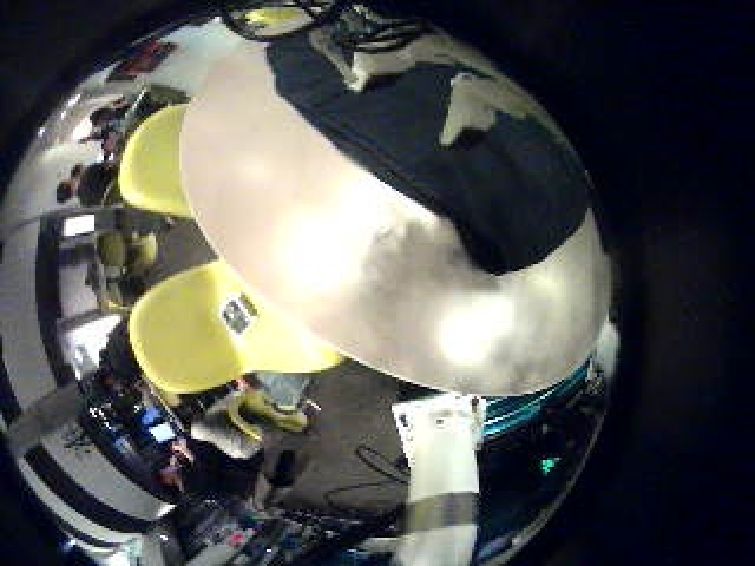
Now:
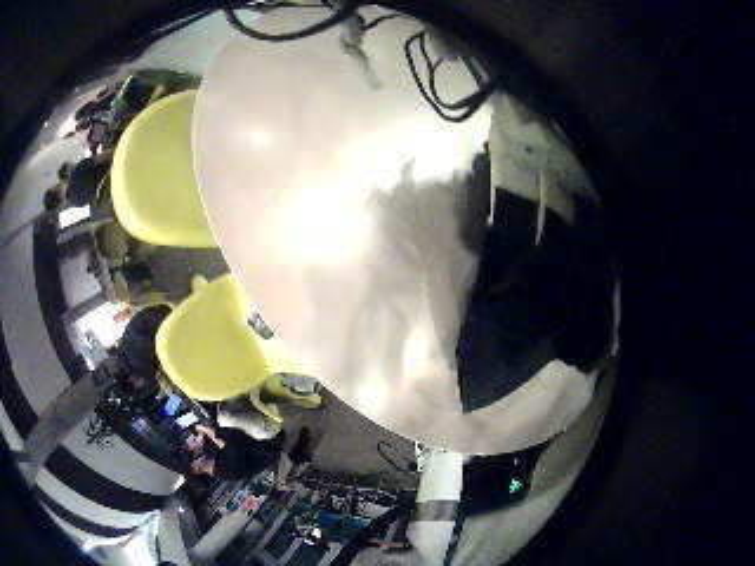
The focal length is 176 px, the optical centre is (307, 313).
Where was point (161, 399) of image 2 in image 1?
[140, 412]
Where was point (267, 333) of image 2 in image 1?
[241, 324]
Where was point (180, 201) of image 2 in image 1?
[172, 179]
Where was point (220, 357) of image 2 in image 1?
[192, 347]
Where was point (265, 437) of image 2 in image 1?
[242, 456]
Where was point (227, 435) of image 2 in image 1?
[202, 451]
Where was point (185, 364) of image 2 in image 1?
[155, 349]
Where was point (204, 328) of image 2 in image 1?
[179, 315]
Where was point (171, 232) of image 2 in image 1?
[160, 199]
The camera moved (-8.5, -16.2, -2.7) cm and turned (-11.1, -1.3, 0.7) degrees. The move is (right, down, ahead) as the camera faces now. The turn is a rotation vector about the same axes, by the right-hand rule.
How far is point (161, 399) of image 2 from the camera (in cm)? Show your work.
Match in image 1: (140, 412)
Lens distortion: too large to triangulate
Estimated depth ~ 143.0 cm
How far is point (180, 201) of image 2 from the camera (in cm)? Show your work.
Match in image 1: (172, 179)
Lens distortion: too large to triangulate
Estimated depth ~ 26.5 cm
